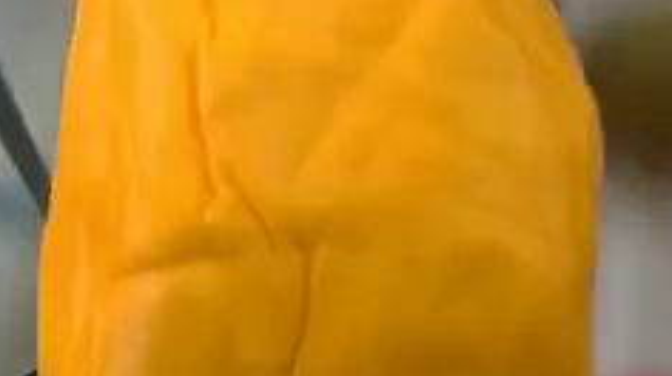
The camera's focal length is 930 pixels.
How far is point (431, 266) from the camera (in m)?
0.073
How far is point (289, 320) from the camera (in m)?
0.073
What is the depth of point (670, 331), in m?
0.325
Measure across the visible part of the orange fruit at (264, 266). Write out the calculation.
True size ≈ 5.0 cm
Endpoints: (40, 259), (589, 278)
Size in pixels = sqrt((589 - 40)^2 + (278 - 259)^2) = 549 px
